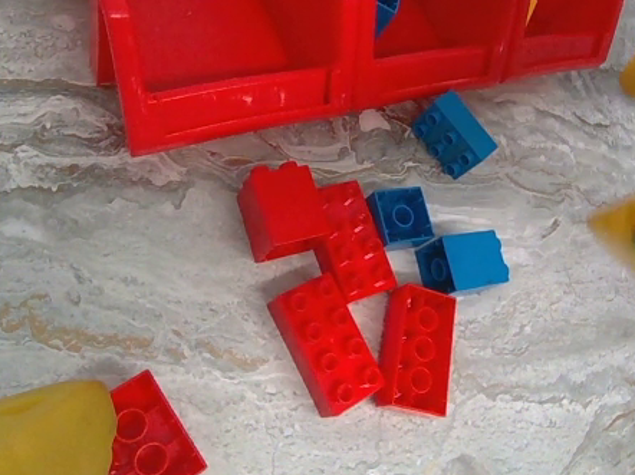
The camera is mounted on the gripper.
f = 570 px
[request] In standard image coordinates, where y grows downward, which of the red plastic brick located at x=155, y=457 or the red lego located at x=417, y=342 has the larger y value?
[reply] the red plastic brick
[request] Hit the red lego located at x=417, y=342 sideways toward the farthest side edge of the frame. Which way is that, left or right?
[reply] left
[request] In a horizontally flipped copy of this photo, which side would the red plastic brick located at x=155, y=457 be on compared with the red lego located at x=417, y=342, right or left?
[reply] right
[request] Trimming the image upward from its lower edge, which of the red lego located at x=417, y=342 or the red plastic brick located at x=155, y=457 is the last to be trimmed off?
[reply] the red lego
